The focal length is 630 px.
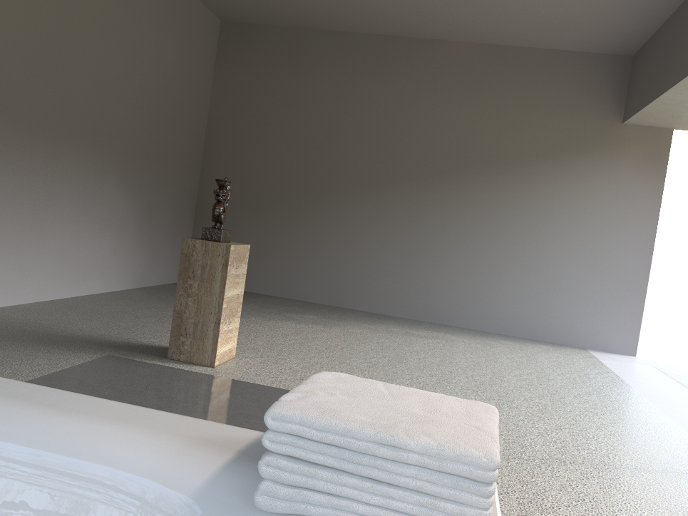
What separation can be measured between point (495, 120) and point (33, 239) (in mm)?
4553

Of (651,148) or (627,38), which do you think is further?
(651,148)

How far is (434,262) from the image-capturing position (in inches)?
267

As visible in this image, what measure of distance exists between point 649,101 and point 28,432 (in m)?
5.74

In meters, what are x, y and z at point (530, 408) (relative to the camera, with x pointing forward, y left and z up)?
(3.66, -1.08, -0.87)

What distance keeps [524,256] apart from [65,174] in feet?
14.6

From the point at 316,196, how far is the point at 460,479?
6298 millimetres

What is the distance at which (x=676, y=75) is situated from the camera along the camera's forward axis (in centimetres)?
485

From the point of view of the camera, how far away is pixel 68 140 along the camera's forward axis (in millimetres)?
4785

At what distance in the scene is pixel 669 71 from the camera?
5039 millimetres

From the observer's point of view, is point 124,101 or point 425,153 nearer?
point 124,101

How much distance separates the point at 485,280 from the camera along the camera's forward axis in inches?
264

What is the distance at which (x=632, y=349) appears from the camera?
21.2ft

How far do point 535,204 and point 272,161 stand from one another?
2878 millimetres

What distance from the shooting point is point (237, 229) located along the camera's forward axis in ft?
23.5

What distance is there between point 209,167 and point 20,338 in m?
3.95

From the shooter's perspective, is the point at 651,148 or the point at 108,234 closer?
the point at 108,234

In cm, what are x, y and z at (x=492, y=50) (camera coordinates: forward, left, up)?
(663, -155, 218)

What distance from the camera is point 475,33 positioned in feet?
20.9

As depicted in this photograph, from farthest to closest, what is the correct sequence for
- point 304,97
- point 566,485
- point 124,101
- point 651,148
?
1. point 304,97
2. point 651,148
3. point 124,101
4. point 566,485

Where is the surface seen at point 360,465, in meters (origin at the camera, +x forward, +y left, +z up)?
(0.82, -0.02, -0.27)

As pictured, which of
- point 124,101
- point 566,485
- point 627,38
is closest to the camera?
point 566,485

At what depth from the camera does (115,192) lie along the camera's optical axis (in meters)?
5.54
